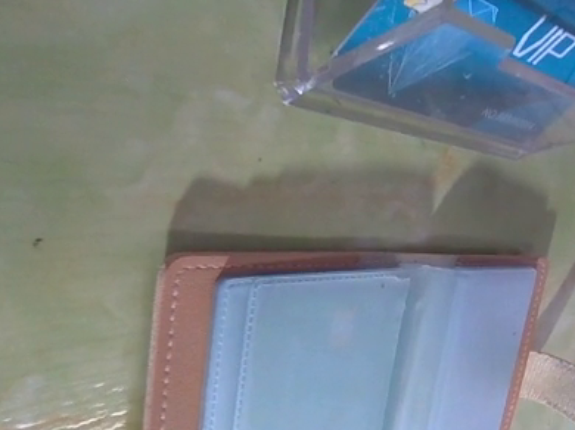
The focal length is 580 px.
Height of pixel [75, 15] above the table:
0.0 centimeters
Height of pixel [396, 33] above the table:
2.7 centimeters
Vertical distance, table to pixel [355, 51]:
1.7 centimeters
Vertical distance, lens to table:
11.8 centimeters
